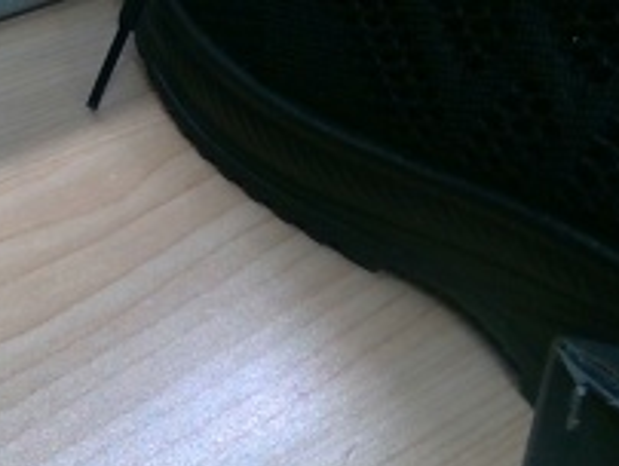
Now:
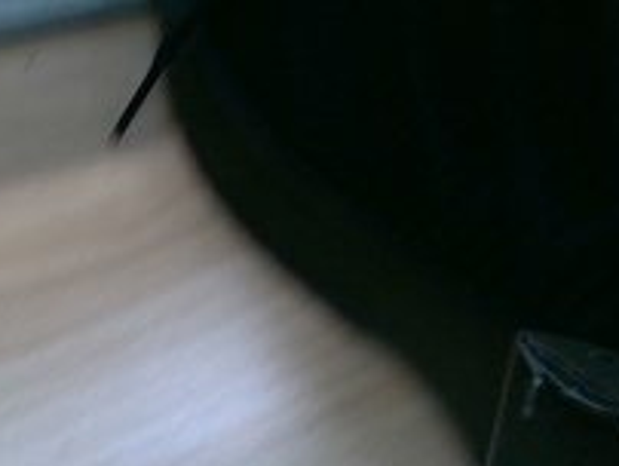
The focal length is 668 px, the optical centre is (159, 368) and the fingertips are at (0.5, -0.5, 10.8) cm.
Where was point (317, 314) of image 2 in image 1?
[322, 261]
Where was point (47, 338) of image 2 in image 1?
[41, 317]
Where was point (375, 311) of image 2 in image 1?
[389, 249]
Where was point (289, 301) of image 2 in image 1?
[291, 251]
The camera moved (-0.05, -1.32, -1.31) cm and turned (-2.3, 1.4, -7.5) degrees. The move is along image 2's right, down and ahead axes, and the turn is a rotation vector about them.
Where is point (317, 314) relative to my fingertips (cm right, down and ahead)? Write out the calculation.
Match in image 1: (322, 261)
Lens distortion: small
Without the rotation = (322, 261) rotated by (2.3, -1.4, 7.5) degrees = (320, 255)
Disparity in y = 255 - 314 = -59 px
Pixels from centre = 255 - 368 = -113 px
Depth = (focal length * move down - pixels from centre * move ahead) / disparity = (668 * (-1.32) - (-113) * (-1.31)) / (-59) = (-881.76 - 148.03) / (-59) = -1029.79 / (-59) = 17.5 cm
Right of the camera = (x - centre x) * depth / focal length = (317 - 159) * 17.5 / 668 = 4.1 cm
Down from the camera = (y - centre y) * depth / focal length = (314 - 368) * 17.5 / 668 = -1.4 cm
Offset = (right, down, depth) - fingertips = (4.1, -1.4, 17.5) - (0.5, -0.5, 10.8) = (3.6, -0.9, 6.7) cm
Is that point where the fingertips would close? no
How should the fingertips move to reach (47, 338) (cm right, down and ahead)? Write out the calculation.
Match in image 1: (41, 317)
Lens distortion: small
Without the rotation = (41, 317) rotated by (2.3, -1.4, 7.5) degrees = (33, 274)
Disparity in y = 274 - 338 = -64 px
Pixels from centre = 274 - 368 = -94 px
Depth = (focal length * move down - pixels from centre * move ahead) / disparity = (668 * (-1.32) - (-94) * (-1.31)) / (-64) = (-881.76 - 123.14) / (-64) = -1004.9 / (-64) = 15.7 cm
Right of the camera = (x - centre x) * depth / focal length = (47 - 159) * 15.7 / 668 = -2.6 cm
Down from the camera = (y - centre y) * depth / focal length = (338 - 368) * 15.7 / 668 = -0.7 cm
Offset = (right, down, depth) - fingertips = (-2.6, -0.7, 15.7) - (0.5, -0.5, 10.8) = (-3.1, -0.2, 4.9) cm
Is that point where the fingertips would close? no
